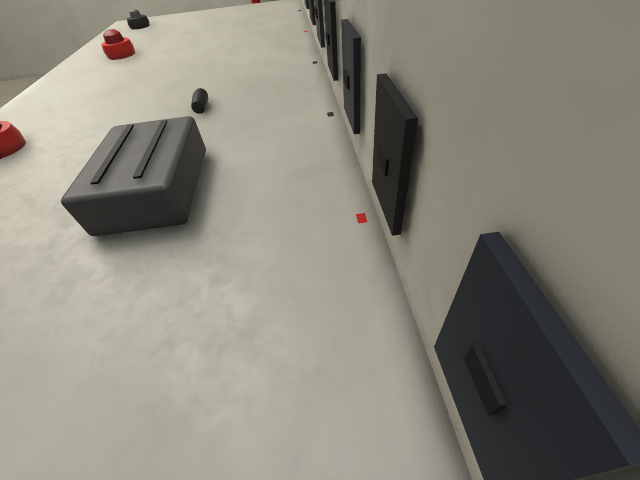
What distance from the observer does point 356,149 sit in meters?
0.647

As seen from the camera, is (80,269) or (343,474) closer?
(343,474)

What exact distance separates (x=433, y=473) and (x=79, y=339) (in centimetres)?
46.2

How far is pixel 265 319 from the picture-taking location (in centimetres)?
42.7

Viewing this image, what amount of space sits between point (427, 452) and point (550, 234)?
0.877 ft

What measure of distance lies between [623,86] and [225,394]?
0.405 m

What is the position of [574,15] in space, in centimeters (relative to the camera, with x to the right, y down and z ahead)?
(9.7, -8.5, 12.0)

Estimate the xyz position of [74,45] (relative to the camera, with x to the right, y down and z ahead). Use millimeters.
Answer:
(-3035, -2405, 3903)

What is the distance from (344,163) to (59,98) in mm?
1060

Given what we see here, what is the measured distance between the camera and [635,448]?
109 mm

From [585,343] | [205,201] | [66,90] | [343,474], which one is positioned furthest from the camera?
[66,90]

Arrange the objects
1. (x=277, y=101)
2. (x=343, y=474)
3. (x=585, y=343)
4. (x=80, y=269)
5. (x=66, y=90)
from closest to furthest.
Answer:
1. (x=585, y=343)
2. (x=343, y=474)
3. (x=80, y=269)
4. (x=277, y=101)
5. (x=66, y=90)

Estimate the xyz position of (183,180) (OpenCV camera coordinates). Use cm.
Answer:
(-24.6, -10.7, 57.0)

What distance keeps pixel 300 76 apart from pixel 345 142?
44.2 centimetres

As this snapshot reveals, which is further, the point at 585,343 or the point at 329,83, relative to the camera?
the point at 329,83

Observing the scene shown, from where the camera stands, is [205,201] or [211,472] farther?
[205,201]

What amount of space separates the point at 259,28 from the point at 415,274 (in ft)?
5.088

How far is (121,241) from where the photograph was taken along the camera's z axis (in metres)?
0.556

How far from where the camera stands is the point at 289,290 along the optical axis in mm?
456

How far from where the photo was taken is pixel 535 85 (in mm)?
144

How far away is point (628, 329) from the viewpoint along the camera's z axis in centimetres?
11.6

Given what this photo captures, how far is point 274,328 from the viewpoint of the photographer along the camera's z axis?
0.416 metres

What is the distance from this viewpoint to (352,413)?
1.116 feet
